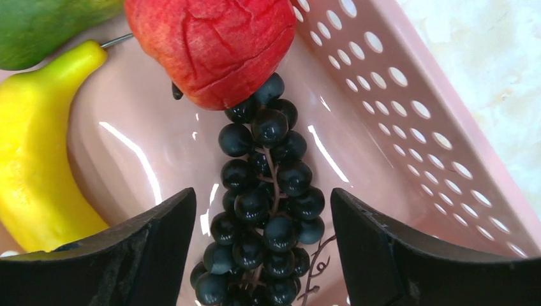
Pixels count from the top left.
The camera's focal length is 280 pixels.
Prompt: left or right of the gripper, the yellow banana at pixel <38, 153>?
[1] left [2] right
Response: 1

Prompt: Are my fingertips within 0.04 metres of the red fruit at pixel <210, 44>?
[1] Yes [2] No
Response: 2

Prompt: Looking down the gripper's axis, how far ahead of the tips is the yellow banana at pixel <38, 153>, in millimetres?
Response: 10 millimetres

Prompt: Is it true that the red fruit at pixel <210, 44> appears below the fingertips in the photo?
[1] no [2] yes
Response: 1

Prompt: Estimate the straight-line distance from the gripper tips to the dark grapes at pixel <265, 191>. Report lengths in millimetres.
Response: 2 millimetres

